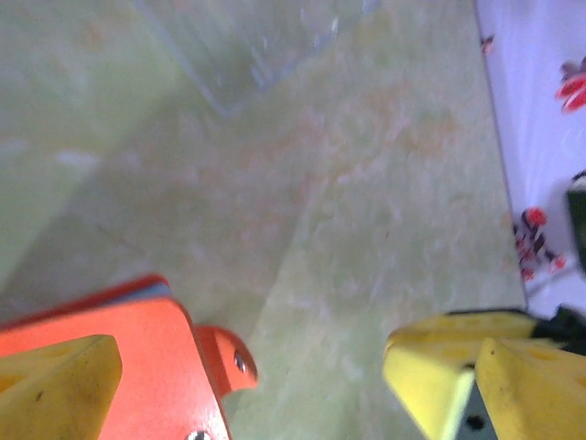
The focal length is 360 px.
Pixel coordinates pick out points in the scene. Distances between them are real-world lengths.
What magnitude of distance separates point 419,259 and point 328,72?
186 millimetres

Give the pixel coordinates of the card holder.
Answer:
(157, 363)

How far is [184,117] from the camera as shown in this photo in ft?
0.616

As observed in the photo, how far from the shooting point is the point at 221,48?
210mm

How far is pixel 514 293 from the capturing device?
510 millimetres

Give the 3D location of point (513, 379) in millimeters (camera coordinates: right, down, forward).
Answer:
(49, 36, 80)

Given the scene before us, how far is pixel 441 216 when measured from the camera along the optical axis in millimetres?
380

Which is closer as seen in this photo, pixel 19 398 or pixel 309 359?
pixel 19 398

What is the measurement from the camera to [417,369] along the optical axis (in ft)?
0.462

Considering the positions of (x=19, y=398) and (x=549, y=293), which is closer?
(x=19, y=398)

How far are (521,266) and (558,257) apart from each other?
5.5cm

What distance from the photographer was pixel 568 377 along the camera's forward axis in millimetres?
68

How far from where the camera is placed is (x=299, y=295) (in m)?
0.227

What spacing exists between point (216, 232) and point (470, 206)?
356 mm

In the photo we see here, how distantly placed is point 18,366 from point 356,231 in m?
0.229

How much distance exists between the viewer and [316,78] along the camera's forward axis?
267 mm

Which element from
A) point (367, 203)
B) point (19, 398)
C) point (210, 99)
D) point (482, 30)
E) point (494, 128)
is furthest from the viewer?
point (482, 30)

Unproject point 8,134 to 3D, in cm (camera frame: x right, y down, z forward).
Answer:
(-10.8, -3.2, 13.6)
